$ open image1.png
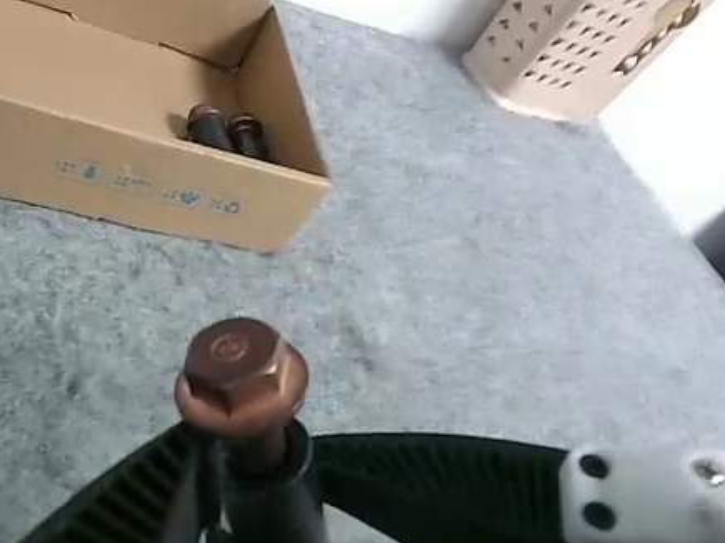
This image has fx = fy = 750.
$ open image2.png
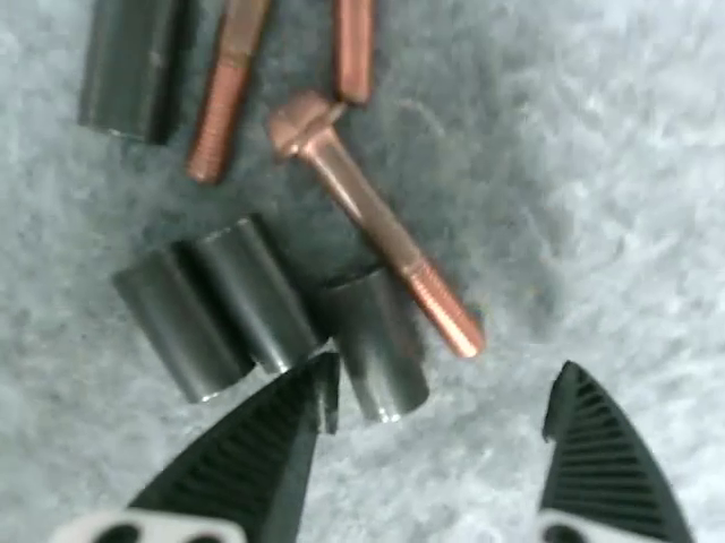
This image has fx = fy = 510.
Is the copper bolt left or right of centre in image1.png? left
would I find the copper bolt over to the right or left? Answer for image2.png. left
